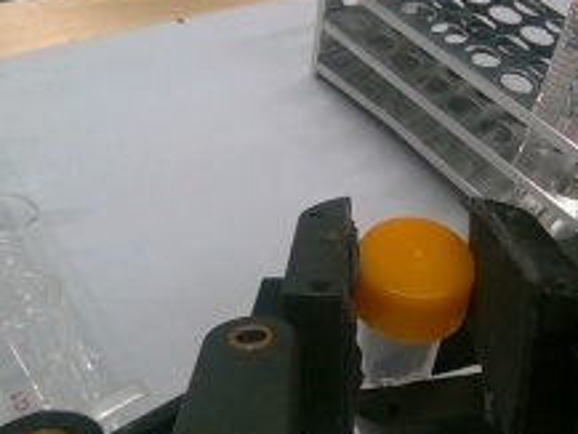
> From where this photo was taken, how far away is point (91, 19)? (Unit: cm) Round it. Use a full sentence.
From the lens, point (91, 19) is about 44 cm away.
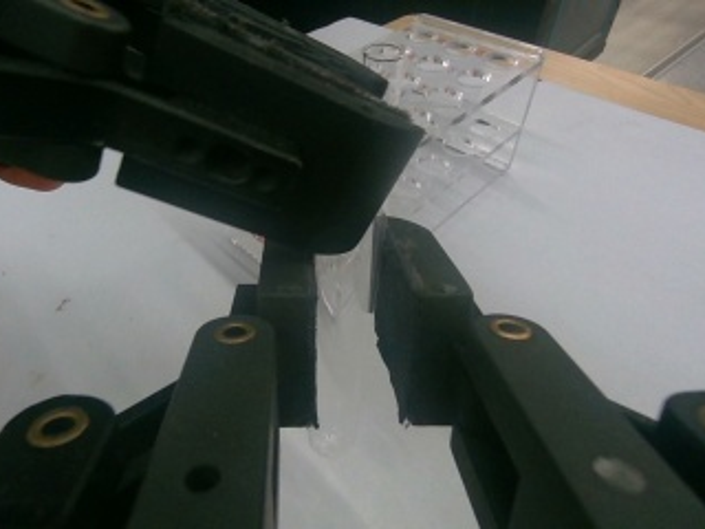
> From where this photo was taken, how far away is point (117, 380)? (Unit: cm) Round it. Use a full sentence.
From the lens, point (117, 380) is about 20 cm away.
